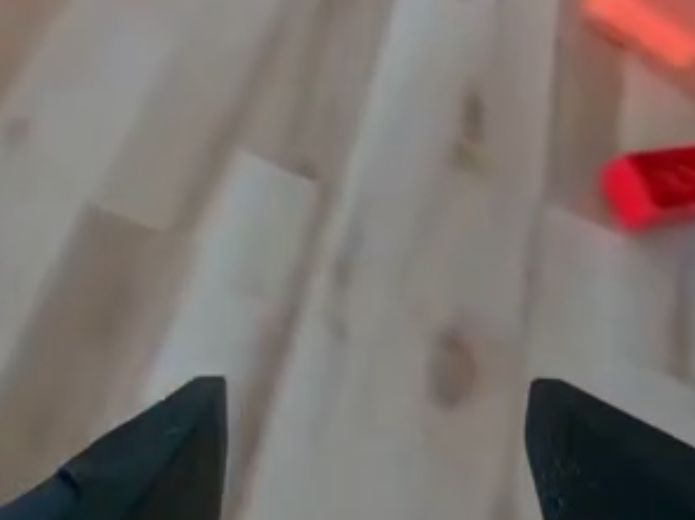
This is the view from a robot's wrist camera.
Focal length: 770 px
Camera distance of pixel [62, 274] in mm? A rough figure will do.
261
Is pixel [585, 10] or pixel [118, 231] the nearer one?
pixel [118, 231]
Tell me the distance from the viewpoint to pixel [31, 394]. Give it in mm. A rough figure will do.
240
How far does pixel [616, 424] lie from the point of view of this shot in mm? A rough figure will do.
90
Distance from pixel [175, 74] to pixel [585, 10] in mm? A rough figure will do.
243
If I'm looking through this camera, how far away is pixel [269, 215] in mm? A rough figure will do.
301
